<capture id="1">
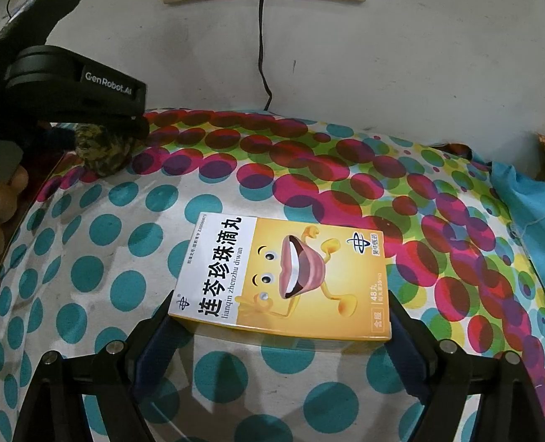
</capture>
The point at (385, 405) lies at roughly 0.084 m from the camera.
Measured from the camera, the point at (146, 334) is 0.075 m away.
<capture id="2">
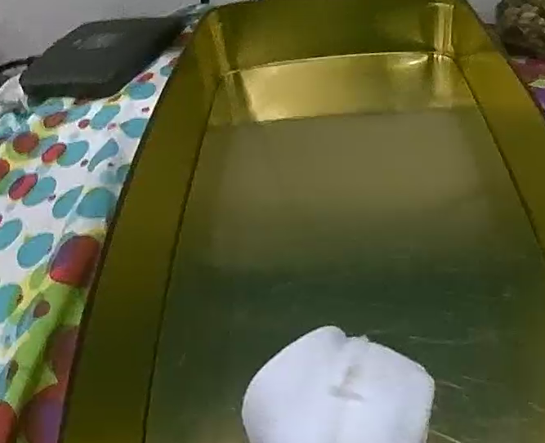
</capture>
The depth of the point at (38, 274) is 0.229 m.
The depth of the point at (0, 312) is 0.221 m.
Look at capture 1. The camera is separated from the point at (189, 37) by 0.179 m.
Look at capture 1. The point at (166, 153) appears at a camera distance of 0.191 m.
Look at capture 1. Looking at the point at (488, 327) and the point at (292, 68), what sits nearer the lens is the point at (488, 327).
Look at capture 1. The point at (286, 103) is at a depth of 0.219 m.
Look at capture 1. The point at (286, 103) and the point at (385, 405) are 0.236 m apart.
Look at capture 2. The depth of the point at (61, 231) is 0.246 m.
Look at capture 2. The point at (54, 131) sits 0.324 m from the camera.
